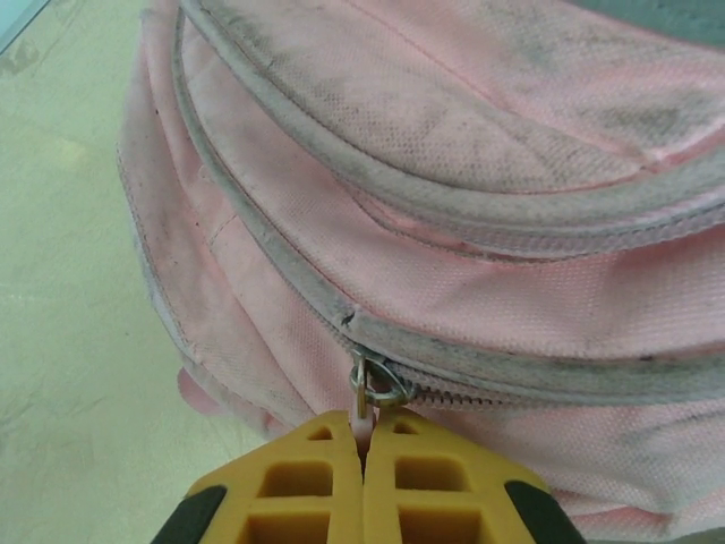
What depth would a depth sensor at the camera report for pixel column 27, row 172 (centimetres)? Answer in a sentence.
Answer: The camera is 30.0 cm from pixel column 27, row 172.
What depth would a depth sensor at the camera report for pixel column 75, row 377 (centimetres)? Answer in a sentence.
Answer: The camera is 26.7 cm from pixel column 75, row 377.
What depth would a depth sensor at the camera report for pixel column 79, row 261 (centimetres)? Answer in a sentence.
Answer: The camera is 27.4 cm from pixel column 79, row 261.
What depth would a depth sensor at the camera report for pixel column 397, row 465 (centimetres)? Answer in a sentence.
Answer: The camera is 7.0 cm from pixel column 397, row 465.
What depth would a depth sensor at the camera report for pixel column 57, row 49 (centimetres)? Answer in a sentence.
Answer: The camera is 30.0 cm from pixel column 57, row 49.
